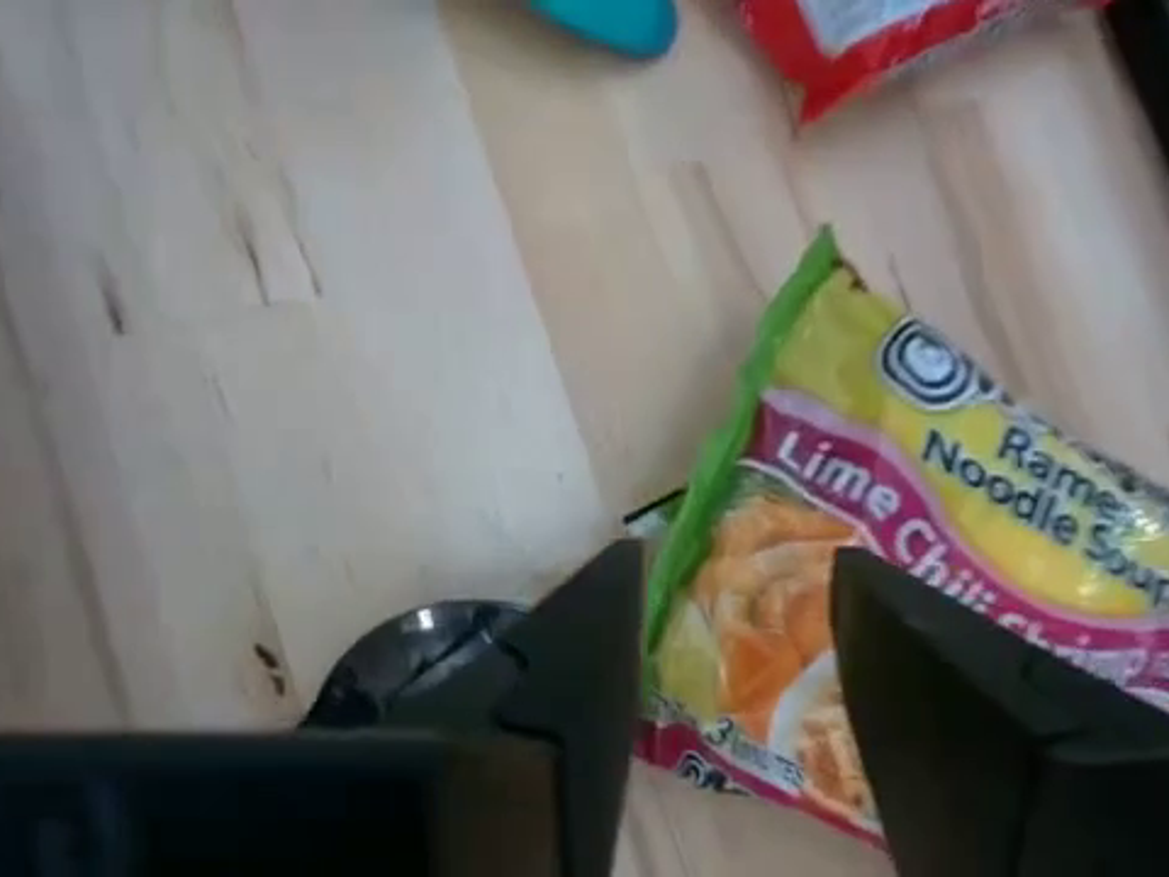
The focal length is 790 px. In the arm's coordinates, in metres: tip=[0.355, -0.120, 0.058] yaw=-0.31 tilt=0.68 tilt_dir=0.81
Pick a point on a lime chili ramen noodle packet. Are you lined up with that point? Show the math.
Lime chili ramen noodle packet: pixel (880, 451)
Spot straight below the gripper: (601, 598)
Error right in the picture ~ 0.049 m
Error up in the picture ~ 0.029 m
Picture right, in the arm's axes = (cos(yaw), sin(yaw)) = (cos(-0.31), sin(-0.31)) = (0.952, -0.305)
Picture up, in the arm's axes = (-sin(yaw), cos(yaw)) = (0.305, 0.952)
Move = error right * picture right + error up * picture up = 0.049 * (0.952, -0.305) + 0.029 * (0.305, 0.952) = (0.055, 0.013) m
New position = tip + move = (0.355, -0.120) + (0.055, 0.013) = (0.410, -0.107) m
Length of the move = sqrt(0.055**2 + 0.013**2) = 0.057 m
Lined up (within 0.02 m)? 0.057 >= 0.02, so no
